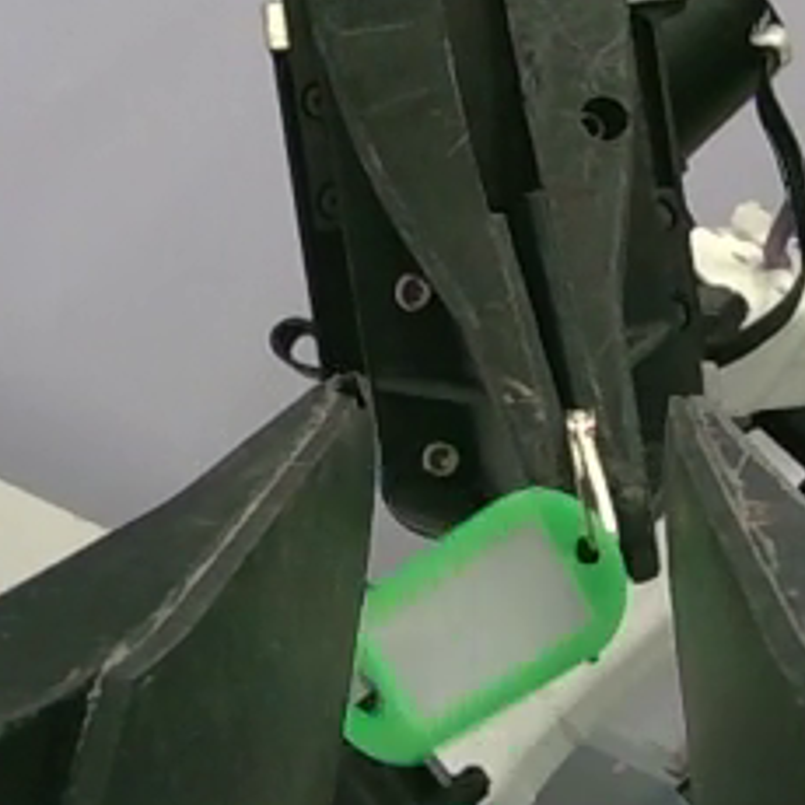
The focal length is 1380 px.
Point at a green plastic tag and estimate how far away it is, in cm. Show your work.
Position in the image: (512, 600)
Opposite edges: (426, 546), (517, 700)
Size in pixels = √((517 - 426)² + (700 - 546)²) = 179 px
True size ≈ 2.2 cm
Depth = focal length × true size / size in pixels = 1380 × 2.2 / 179 = 17.0 cm
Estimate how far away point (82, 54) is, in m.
0.75
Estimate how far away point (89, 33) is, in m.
0.75
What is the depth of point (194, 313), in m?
0.80
